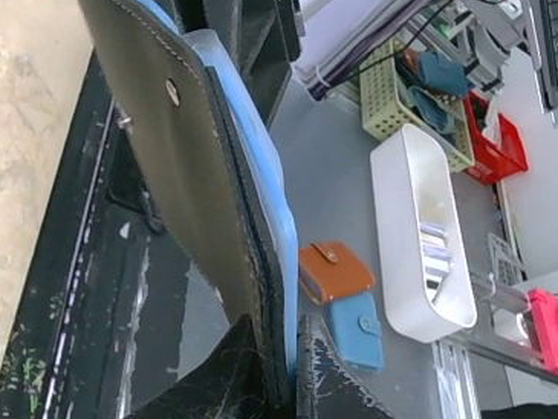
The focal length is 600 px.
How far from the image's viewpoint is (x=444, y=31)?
145.1 cm

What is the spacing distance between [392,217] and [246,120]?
757mm

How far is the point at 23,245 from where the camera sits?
1.764 ft

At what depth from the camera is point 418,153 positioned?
932 millimetres

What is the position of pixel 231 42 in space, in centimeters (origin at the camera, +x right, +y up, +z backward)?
(-1.4, 4.9, -17.9)

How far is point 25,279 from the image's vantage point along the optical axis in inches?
20.63

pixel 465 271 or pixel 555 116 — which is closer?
pixel 555 116

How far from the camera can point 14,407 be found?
18.50 inches

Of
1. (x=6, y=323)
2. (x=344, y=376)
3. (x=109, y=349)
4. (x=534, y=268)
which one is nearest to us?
(x=344, y=376)

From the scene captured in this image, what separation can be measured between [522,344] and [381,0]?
1.942 ft

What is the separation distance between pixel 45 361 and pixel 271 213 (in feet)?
1.47

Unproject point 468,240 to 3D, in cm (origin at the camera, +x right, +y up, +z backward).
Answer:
(90.3, -15.0, -277.6)

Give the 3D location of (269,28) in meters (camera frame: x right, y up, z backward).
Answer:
(-0.003, 0.066, -0.219)

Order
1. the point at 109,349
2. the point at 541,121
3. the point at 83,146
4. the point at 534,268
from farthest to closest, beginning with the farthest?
1. the point at 541,121
2. the point at 534,268
3. the point at 83,146
4. the point at 109,349

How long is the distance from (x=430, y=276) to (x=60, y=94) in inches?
20.65

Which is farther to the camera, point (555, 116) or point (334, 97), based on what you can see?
point (334, 97)

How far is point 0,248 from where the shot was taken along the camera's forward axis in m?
0.52

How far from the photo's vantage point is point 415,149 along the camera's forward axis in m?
0.93

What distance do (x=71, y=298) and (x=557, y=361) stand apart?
0.79 metres

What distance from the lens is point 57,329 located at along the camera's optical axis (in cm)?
51.9

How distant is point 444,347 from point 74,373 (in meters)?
0.54

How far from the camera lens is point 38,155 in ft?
1.95
